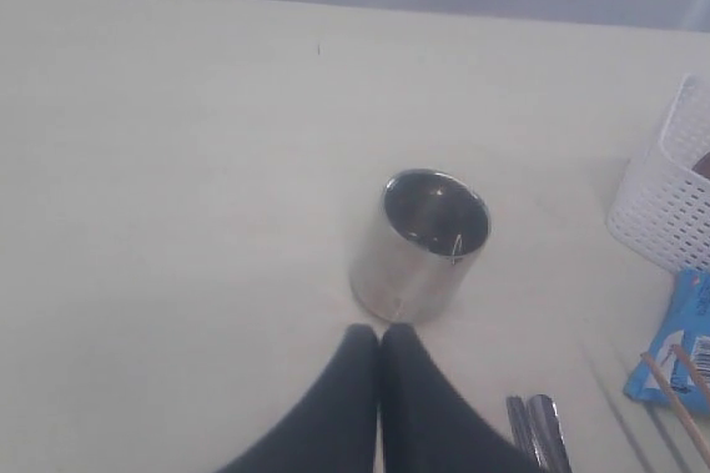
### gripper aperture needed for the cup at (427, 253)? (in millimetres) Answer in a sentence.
The cup at (427, 253) measures 62 mm across.

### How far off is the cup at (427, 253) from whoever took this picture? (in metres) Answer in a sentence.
The distance from the camera to the cup at (427, 253) is 0.334 m.

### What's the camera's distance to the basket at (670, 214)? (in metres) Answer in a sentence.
The basket at (670, 214) has a depth from the camera of 0.445 m.

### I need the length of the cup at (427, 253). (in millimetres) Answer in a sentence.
The longest visible dimension of the cup at (427, 253) is 96 mm.

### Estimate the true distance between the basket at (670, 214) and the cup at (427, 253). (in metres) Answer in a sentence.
The direct distance between the basket at (670, 214) and the cup at (427, 253) works out to 0.214 m.

